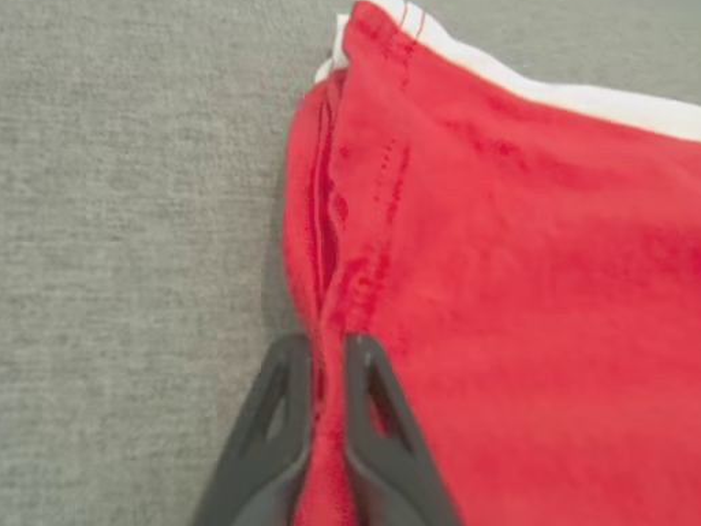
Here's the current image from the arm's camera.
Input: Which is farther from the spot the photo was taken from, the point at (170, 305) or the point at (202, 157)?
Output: the point at (202, 157)
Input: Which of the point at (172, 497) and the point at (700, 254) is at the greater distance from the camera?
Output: the point at (700, 254)
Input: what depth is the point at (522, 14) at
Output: 9.2 inches
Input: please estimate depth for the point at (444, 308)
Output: 4.8 inches
